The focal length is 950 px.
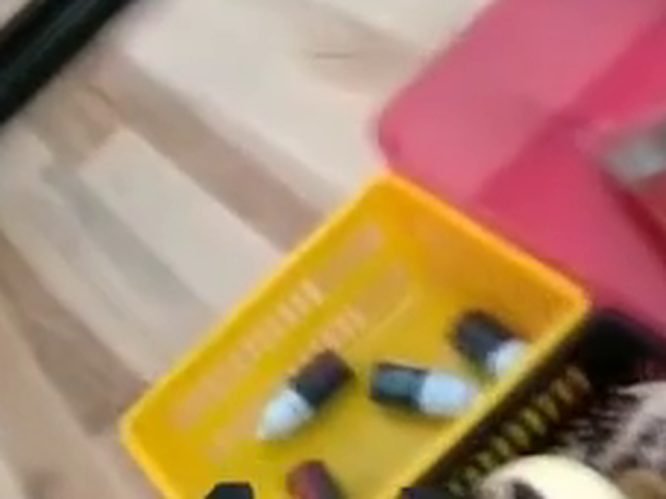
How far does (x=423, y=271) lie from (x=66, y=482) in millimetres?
200

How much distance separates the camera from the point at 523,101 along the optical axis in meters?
0.446

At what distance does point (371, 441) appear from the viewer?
0.388 metres

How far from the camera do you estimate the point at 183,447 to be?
15.31 inches

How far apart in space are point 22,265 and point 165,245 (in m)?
0.107

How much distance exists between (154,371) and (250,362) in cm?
9.3

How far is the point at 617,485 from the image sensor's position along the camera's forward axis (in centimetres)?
29.3

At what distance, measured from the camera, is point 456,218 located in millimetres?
370

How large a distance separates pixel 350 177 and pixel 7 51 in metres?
0.335

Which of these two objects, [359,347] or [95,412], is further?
[95,412]

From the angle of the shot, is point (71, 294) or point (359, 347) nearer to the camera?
point (359, 347)

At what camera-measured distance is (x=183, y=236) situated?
1.704 ft

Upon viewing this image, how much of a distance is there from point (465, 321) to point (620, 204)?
87mm

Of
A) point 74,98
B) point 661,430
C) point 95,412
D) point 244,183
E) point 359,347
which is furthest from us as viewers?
point 74,98

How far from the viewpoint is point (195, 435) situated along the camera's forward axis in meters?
0.392

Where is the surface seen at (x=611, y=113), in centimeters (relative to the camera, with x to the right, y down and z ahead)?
(12.2, -5.9, 44.9)

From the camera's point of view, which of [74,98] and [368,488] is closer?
[368,488]

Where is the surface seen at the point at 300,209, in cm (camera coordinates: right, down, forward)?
(-1.7, -1.9, 49.5)

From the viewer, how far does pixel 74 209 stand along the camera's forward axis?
0.576 meters

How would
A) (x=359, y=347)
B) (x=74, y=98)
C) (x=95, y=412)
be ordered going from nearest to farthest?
(x=359, y=347) → (x=95, y=412) → (x=74, y=98)

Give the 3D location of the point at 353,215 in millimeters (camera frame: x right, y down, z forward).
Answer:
(7, -13, 398)

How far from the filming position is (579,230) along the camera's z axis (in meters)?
0.418

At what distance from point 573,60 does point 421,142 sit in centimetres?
8.6
